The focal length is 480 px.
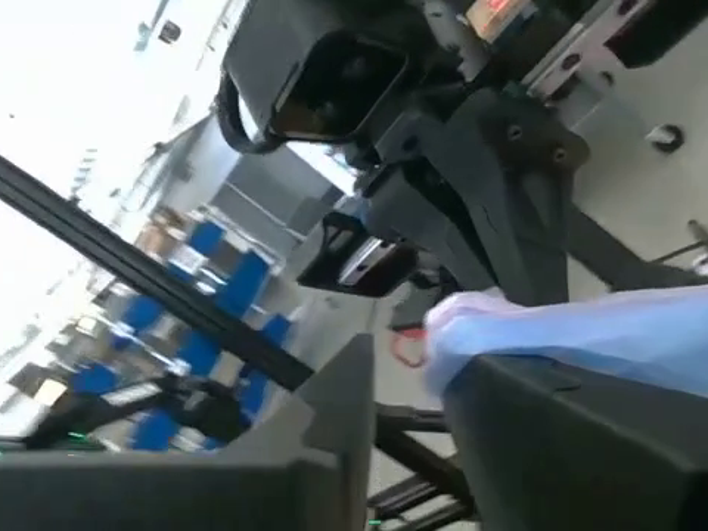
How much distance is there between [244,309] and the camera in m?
4.235

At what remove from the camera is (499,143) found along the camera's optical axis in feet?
0.498

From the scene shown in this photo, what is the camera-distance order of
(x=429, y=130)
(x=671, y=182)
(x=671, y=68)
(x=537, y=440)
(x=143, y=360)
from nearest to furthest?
(x=537, y=440) → (x=429, y=130) → (x=671, y=182) → (x=671, y=68) → (x=143, y=360)

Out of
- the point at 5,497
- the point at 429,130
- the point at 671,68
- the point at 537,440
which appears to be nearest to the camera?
the point at 5,497

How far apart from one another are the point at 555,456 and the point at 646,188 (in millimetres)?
2391

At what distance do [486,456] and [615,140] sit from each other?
2862 millimetres

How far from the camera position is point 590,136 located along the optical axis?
2.751m

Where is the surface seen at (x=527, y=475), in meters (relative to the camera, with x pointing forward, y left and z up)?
(0.067, -0.025, -0.030)

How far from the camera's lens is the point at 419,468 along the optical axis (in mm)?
653

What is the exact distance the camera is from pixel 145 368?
3305 millimetres

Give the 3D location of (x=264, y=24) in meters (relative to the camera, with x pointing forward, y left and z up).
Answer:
(0.156, 0.029, 0.079)

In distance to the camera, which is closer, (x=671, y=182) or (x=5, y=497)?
(x=5, y=497)

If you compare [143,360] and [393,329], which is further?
[143,360]

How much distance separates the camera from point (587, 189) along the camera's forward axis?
2433mm

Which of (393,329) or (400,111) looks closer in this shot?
(400,111)

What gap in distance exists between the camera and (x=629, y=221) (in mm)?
2018

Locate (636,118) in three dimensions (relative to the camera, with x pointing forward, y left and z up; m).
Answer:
(2.472, -1.480, 0.770)

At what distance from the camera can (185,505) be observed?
0.126 feet

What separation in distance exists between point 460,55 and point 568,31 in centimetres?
4.0

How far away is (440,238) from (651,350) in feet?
0.319

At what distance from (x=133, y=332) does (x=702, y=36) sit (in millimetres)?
3846

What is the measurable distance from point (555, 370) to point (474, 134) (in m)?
0.099

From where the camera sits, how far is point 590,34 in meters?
0.149
